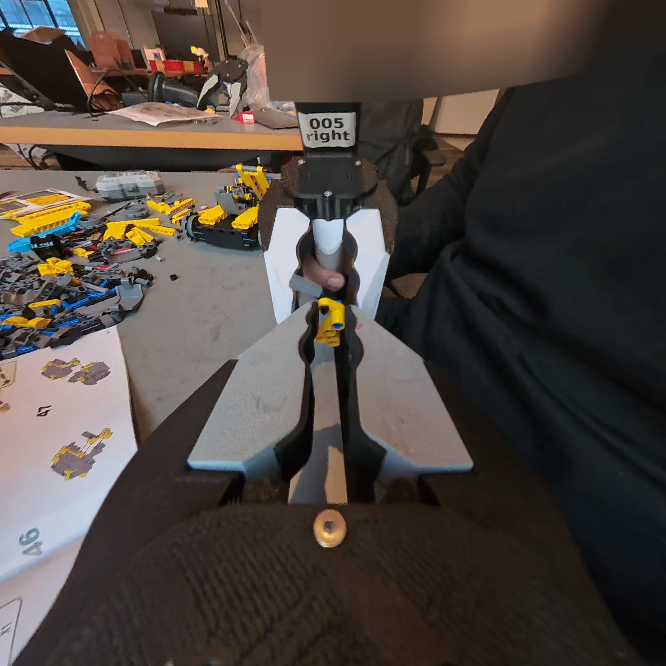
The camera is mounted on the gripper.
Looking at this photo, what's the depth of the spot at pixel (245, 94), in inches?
35.8 in

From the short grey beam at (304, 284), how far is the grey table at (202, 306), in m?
0.172 m

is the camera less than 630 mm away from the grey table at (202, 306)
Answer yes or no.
yes

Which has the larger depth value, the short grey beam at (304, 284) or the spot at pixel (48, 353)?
the spot at pixel (48, 353)

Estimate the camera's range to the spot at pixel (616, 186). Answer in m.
0.153 m

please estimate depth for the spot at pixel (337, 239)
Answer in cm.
22.6 cm

